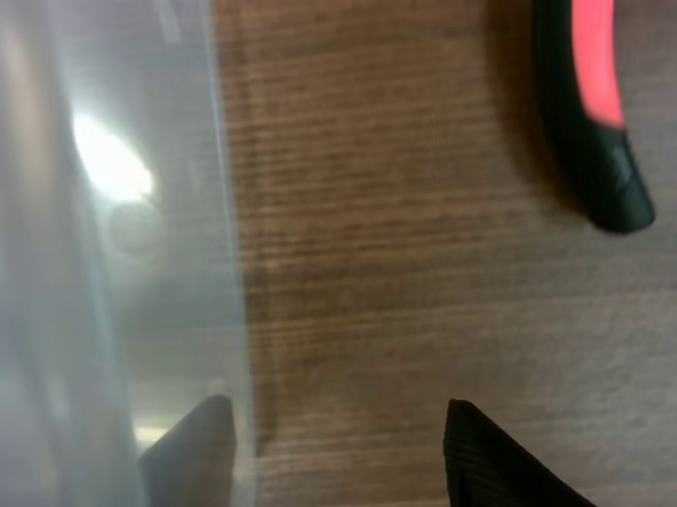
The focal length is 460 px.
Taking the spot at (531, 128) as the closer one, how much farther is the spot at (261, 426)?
0.020 m
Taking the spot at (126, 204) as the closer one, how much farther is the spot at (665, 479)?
0.022 m
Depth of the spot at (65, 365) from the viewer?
0.134 m
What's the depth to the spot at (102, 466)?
0.143 m
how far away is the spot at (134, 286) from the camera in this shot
0.126 m
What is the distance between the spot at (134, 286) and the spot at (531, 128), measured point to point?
0.114 m
